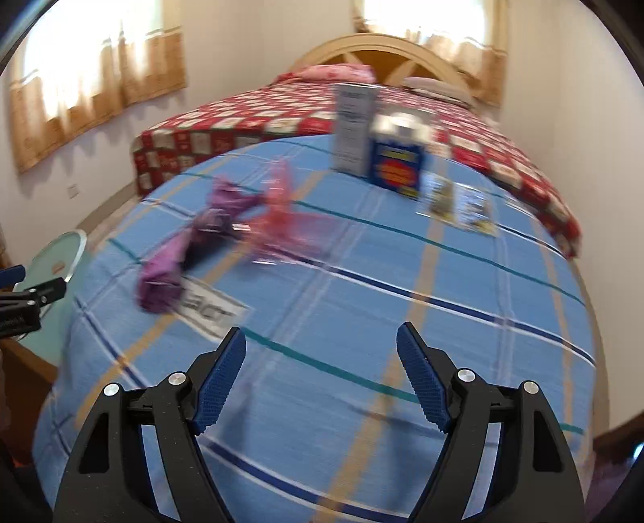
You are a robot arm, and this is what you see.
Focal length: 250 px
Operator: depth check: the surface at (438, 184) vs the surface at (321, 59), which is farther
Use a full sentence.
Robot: Of the surface at (438, 184) and the surface at (321, 59), the more remote from the camera is the surface at (321, 59).
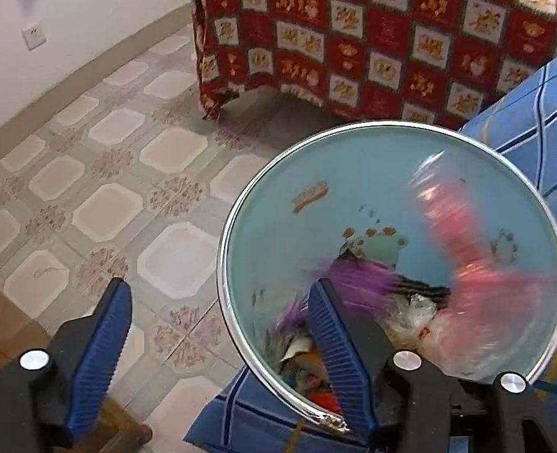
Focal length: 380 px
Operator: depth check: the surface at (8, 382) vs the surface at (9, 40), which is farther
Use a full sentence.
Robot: Of the surface at (8, 382) and the surface at (9, 40), the more remote from the camera is the surface at (9, 40).
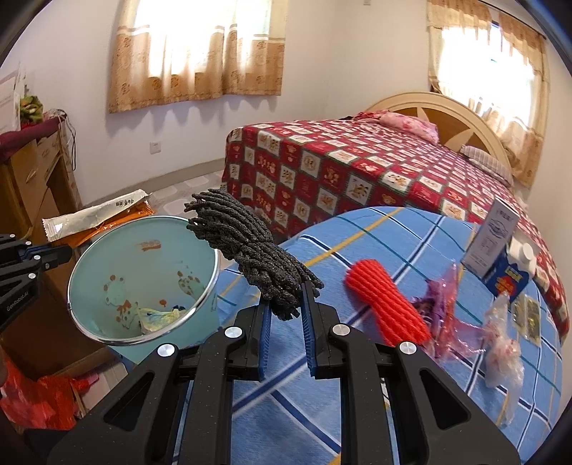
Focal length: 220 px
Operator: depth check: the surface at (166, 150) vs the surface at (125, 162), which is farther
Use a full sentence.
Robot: Of the surface at (166, 150) and the surface at (125, 162), the more remote from the camera is the surface at (166, 150).
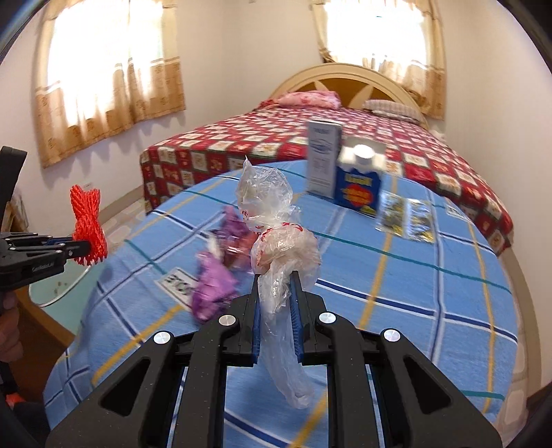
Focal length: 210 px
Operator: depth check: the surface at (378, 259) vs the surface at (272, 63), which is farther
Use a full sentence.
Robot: Of the surface at (378, 259) and the surface at (272, 63), the more remote from the camera is the surface at (272, 63).
